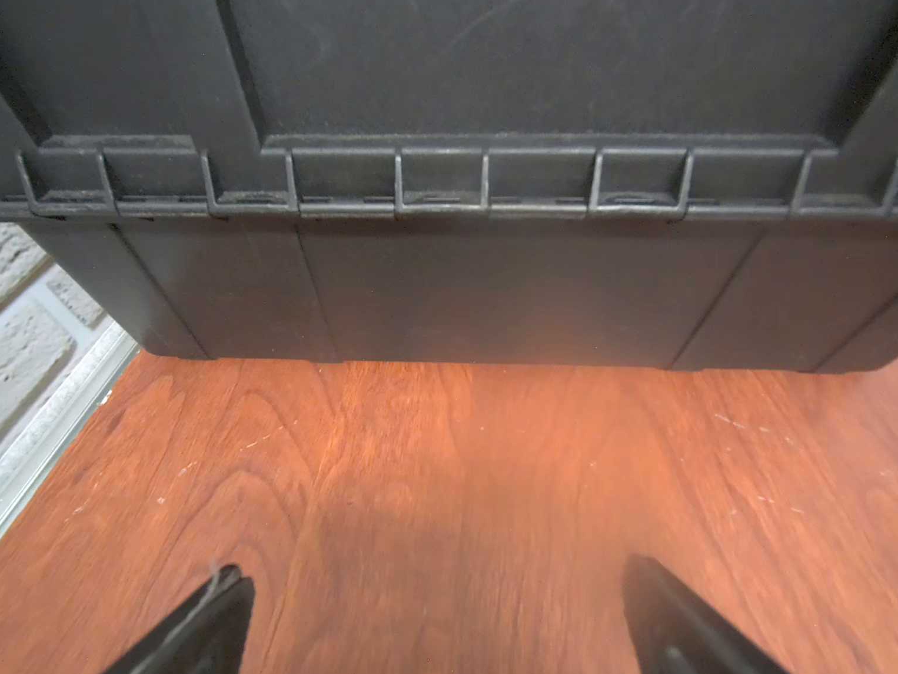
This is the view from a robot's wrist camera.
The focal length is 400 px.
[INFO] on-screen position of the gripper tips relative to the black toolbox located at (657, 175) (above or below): below
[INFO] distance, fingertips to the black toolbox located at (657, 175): 4.6 in
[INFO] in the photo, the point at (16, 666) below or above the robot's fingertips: below
